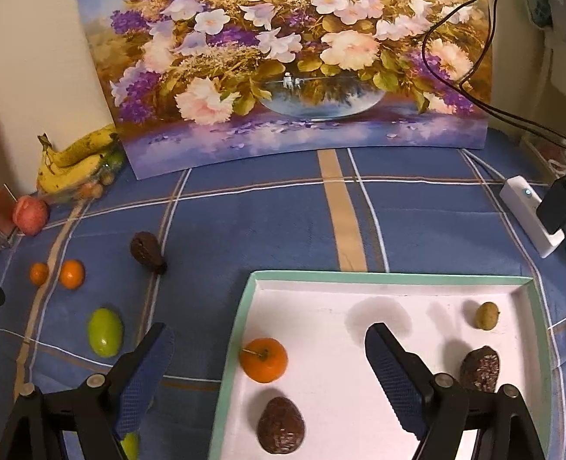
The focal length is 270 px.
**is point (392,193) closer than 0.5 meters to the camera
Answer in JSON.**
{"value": true}

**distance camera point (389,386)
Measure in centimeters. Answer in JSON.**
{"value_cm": 8.0}

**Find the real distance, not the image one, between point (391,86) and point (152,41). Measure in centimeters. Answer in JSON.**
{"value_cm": 32.3}

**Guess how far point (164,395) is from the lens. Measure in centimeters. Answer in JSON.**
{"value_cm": 18.7}

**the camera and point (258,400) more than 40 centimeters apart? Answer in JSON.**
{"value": false}

